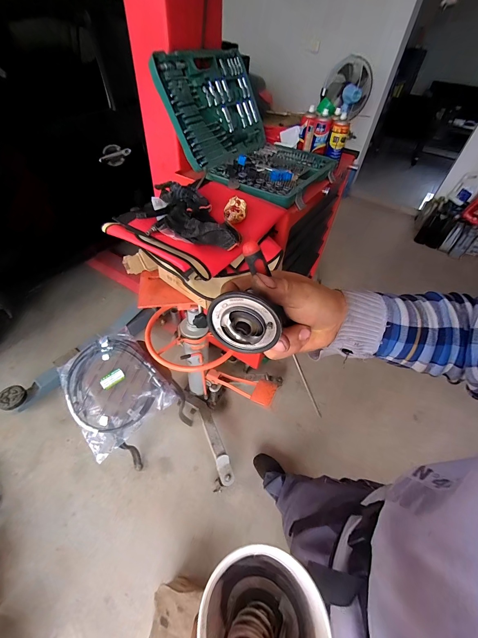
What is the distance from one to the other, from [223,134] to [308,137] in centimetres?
37.0

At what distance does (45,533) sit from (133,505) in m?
0.324

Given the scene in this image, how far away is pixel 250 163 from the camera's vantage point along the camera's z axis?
0.963m

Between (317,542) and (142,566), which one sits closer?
(317,542)

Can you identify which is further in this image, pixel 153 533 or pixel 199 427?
pixel 199 427

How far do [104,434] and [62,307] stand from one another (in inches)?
48.63

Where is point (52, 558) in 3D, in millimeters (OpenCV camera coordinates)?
(-702, 898, 1001)

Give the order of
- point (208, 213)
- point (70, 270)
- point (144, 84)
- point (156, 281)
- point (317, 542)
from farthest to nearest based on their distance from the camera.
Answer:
point (70, 270) → point (144, 84) → point (156, 281) → point (208, 213) → point (317, 542)

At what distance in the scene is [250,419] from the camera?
134.2 centimetres

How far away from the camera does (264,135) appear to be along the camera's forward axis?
1.136 meters

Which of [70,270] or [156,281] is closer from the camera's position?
[156,281]

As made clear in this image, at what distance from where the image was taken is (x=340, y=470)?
1291 millimetres

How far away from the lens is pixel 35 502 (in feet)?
3.622

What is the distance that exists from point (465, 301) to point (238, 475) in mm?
1171

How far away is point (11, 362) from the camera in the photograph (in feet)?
5.066

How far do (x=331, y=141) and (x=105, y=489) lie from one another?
5.604ft

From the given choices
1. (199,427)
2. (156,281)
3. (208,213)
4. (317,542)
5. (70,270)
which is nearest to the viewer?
(317,542)

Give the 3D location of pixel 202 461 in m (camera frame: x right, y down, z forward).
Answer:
(-0.172, 0.670, 1.251)

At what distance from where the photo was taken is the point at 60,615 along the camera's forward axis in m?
0.914

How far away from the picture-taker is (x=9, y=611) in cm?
91.3

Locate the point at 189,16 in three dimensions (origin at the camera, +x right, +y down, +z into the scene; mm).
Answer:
(-154, -948, 836)

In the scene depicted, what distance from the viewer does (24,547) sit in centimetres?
101.6

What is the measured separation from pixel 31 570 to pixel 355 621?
4.159ft
